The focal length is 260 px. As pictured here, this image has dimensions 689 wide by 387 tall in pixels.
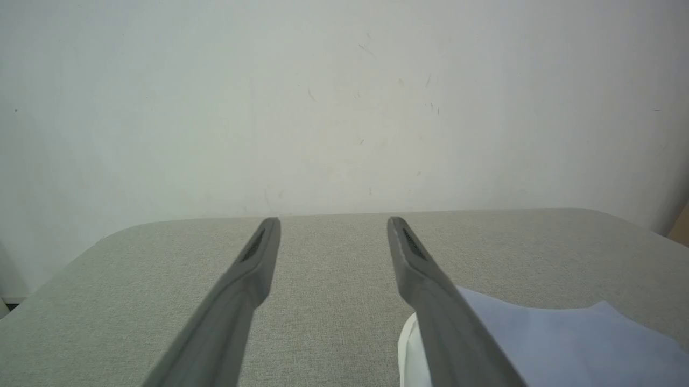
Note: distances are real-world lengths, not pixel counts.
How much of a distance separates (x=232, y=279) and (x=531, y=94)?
0.76 metres

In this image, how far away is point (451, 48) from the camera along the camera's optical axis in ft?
1.83

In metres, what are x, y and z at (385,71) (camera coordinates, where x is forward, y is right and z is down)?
(0.566, 0.093, -0.247)

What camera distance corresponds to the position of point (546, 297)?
0.976 feet

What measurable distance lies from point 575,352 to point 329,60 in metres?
0.57

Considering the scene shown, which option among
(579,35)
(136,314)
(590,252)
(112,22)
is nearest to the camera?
(136,314)

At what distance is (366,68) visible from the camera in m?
0.56

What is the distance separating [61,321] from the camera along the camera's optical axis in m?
0.28

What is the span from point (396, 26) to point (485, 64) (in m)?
0.22

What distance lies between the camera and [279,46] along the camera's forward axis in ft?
1.73

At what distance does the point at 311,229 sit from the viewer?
0.45 meters

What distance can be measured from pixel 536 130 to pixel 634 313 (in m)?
0.51

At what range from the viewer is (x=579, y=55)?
0.59 metres

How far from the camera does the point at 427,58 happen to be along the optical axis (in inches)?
22.10

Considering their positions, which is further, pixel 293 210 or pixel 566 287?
pixel 293 210

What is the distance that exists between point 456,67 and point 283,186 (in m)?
0.48

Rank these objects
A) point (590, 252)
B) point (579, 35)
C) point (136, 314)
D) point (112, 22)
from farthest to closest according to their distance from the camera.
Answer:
point (579, 35) > point (112, 22) > point (590, 252) > point (136, 314)

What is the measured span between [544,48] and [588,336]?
60.3 centimetres

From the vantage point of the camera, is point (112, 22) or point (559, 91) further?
point (559, 91)

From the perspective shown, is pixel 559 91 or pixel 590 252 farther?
pixel 559 91

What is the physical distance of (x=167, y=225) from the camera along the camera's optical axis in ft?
1.63

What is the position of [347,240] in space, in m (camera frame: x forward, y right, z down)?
(0.419, 0.008, 0.085)

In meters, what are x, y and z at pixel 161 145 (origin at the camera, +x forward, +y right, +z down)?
(0.589, -0.406, -0.093)
